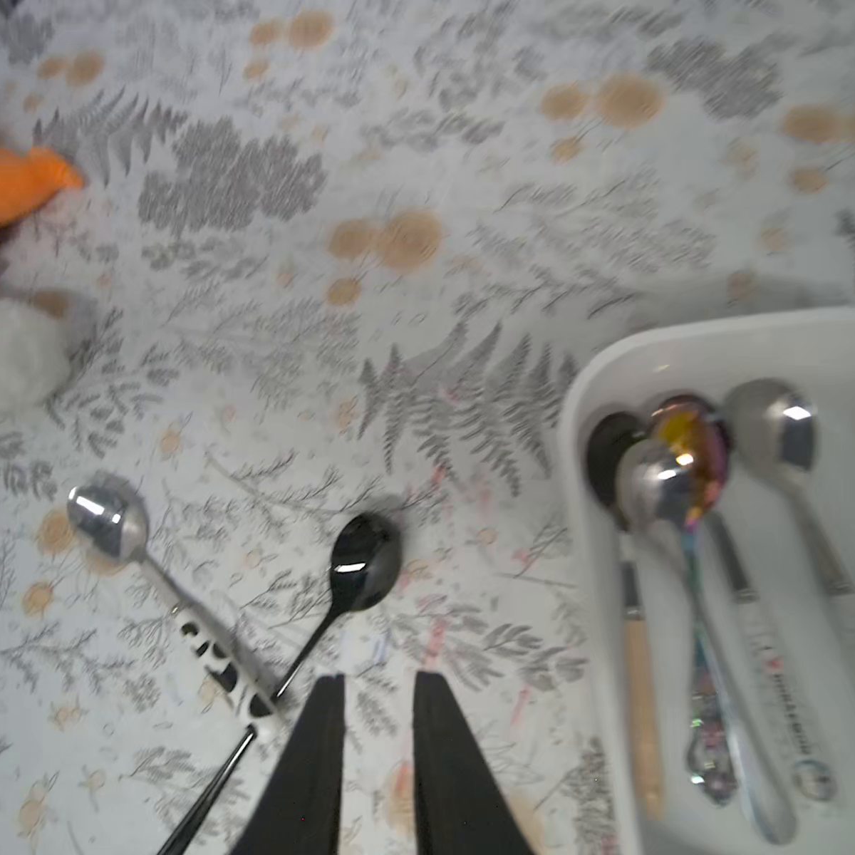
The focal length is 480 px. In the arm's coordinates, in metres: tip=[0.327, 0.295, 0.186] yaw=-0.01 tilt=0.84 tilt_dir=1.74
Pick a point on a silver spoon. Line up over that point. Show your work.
Silver spoon: at (771, 414)
Going straight down, the gripper lands at: (442, 653)
Gap right in the image ≈ 0.164 m
Gap up in the image ≈ 0.103 m
Image right, in the arm's axes = (cos(yaw), sin(yaw)) = (cos(-0.01), sin(-0.01)) = (1.000, -0.010)
Image up, in the arm's axes = (-sin(yaw), cos(yaw)) = (0.010, 1.000)
Move = gap right × image right + gap up × image up = 0.164 × (1.000, -0.010) + 0.103 × (0.010, 1.000) = (0.165, 0.101) m
Target = tip + move = (0.327, 0.295) + (0.165, 0.101) = (0.492, 0.396) m
Length of the move = √(0.165² + 0.101²) = 0.193 m
Lined up to begin with (within 0.02 m)? 0.193 ≥ 0.02, so no
